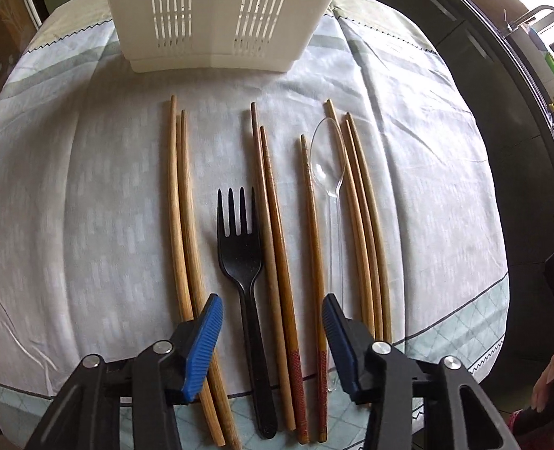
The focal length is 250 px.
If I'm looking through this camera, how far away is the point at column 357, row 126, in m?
Roughly 0.184 meters from the viewpoint.
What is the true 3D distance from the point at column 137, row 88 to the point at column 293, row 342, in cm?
approx 21.0 centimeters
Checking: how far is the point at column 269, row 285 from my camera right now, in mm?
I'd estimate 144 millimeters.
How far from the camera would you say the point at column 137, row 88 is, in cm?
It's about 14.5 centimeters away.
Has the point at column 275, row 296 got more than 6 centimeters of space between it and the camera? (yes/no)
Yes.
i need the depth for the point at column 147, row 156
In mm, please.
Approximately 140 millimeters.
